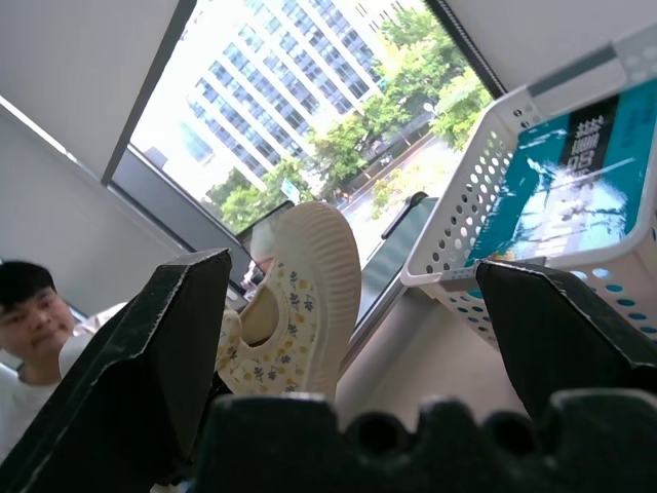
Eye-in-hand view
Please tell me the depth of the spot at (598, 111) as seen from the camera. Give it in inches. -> 13.8
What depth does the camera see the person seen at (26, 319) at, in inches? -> 34.7
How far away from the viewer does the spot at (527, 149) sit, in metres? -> 0.406
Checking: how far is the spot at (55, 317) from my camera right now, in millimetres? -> 908
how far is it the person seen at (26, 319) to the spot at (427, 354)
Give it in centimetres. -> 89.0
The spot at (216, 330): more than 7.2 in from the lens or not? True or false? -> false
